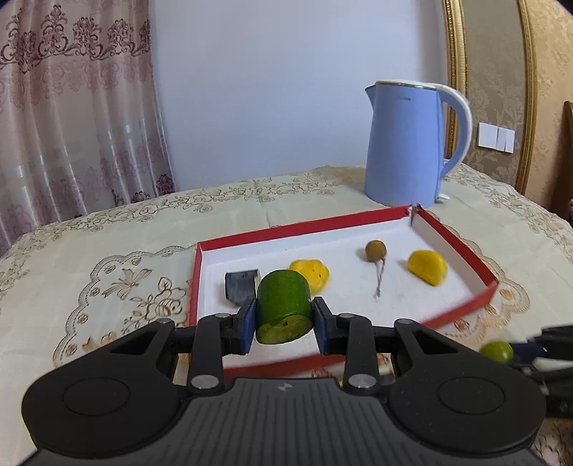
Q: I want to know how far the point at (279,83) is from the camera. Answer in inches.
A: 37.0
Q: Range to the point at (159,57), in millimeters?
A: 941
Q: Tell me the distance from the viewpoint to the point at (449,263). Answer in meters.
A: 0.302
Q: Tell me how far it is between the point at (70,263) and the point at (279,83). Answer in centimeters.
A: 95.1
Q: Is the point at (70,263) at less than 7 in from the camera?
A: no
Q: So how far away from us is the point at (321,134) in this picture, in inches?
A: 40.2
